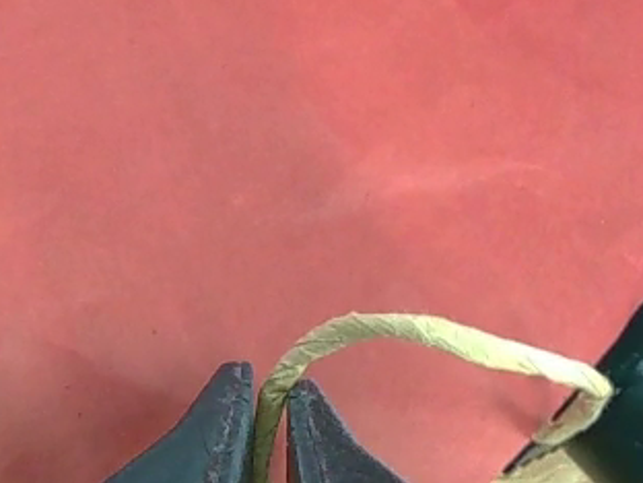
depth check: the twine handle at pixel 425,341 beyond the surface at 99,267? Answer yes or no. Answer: no
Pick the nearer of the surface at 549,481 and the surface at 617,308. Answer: It looks like the surface at 617,308 is nearer.
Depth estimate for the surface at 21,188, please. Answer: The surface at 21,188 sits about 17.2 centimetres away.
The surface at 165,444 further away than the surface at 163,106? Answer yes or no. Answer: no
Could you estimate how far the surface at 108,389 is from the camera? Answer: 16.3 centimetres from the camera.
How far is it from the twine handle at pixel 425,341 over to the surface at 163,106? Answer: Around 8.5 centimetres, point to point.
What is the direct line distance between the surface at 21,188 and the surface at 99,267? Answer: Around 2.5 centimetres.
